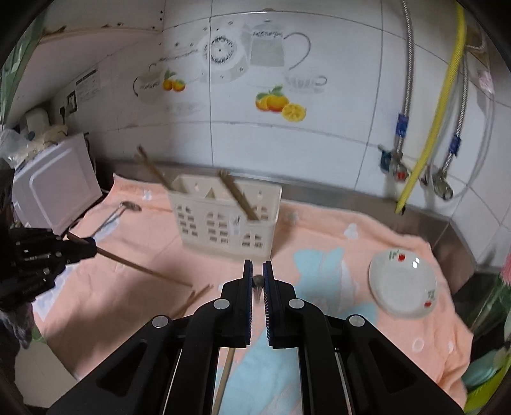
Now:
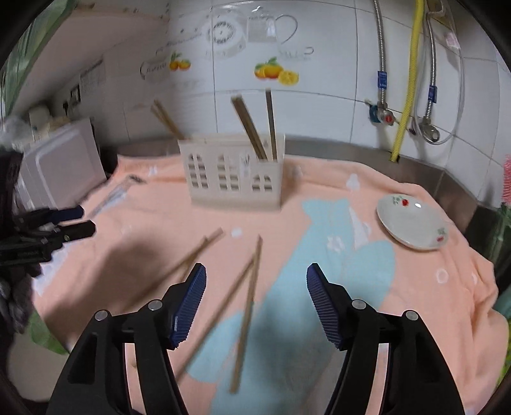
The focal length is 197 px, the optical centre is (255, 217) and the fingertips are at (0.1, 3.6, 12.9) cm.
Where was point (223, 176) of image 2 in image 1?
[213, 230]
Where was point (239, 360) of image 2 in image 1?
[216, 406]
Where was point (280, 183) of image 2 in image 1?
[272, 238]
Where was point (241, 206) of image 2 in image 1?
[230, 256]
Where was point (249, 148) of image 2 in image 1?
[239, 210]
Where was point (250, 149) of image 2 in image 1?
[241, 211]
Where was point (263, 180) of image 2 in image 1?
[253, 238]
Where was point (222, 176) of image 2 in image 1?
[211, 230]
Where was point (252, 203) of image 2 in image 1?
[242, 255]
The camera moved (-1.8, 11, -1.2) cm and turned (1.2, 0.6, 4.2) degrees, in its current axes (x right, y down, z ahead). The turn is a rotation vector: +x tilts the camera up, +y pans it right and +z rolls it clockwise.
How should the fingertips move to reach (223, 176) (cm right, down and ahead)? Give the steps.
In image 1: (213, 230)
Lens distortion: small
With the camera's turn undone = (213, 230) rotated by (-1.2, -0.6, -4.2) degrees = (212, 237)
Shift in y = 237 - 176 = 61 px
Pixels from centre = 237 - 217 = 20 px
Depth = (focal length · move down - pixels from centre · move ahead) / shift = (197 · 11 - 20 · (-1.2)) / 61 = (2167 - (-24)) / 61 = 2191 / 61 = 35.9 cm
Right of the camera = (x - centre x) · depth / focal length = (223 - 255) · 35.9 / 197 = -5.8 cm
Down from the camera = (y - centre y) · depth / focal length = (176 - 217) · 35.9 / 197 = -7.5 cm
Offset = (right, down, depth) - fingertips = (-5.8, -7.5, 35.9) - (0.1, 3.6, 12.9) = (-5.9, -11.1, 23.0) cm
Would closing now pinch that exact spot? no
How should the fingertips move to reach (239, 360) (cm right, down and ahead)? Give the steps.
In image 1: (216, 406)
Lens distortion: too large to triangulate
Depth ≈ 17.6 cm
Right of the camera ≈ -1.7 cm
Down from the camera ≈ 15.9 cm
Offset = (right, down, depth) - fingertips = (-1.7, 15.9, 17.6) - (0.1, 3.6, 12.9) = (-1.8, 12.3, 4.7) cm
Would closing now pinch that exact spot? no
